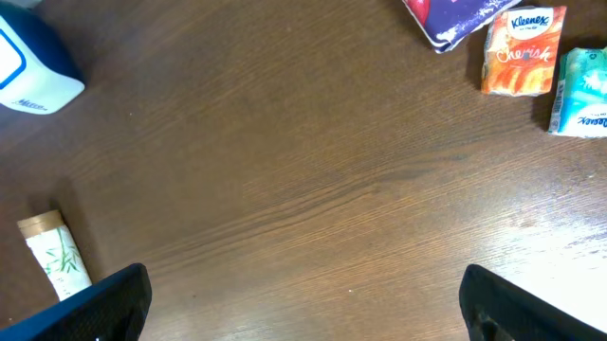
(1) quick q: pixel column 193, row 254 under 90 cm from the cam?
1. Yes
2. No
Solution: 1.
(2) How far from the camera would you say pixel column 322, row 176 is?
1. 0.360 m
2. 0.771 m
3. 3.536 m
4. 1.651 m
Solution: 1.
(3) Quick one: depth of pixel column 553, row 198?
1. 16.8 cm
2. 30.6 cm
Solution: 2.
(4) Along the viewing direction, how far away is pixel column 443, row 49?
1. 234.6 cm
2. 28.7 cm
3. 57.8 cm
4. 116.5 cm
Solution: 2.
